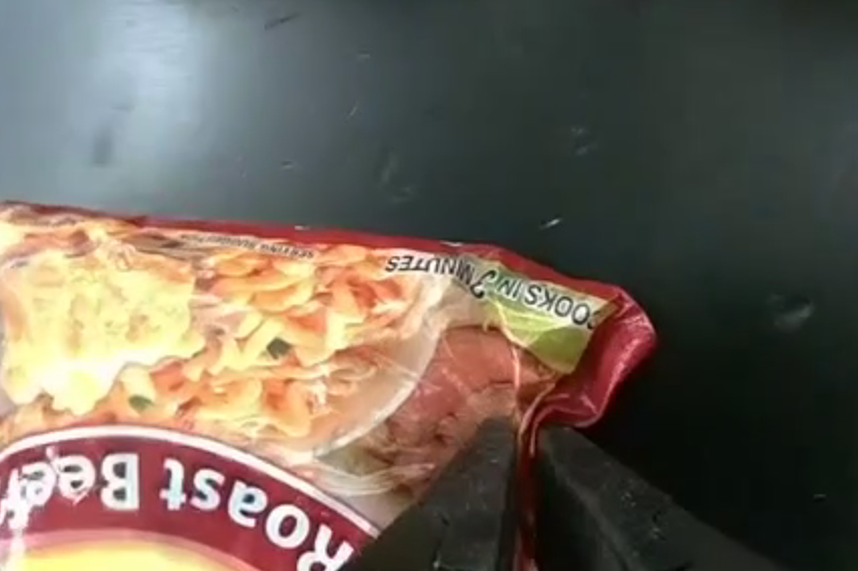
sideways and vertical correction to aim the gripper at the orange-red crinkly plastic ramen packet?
Left 4.6 cm, then up 1.3 cm.

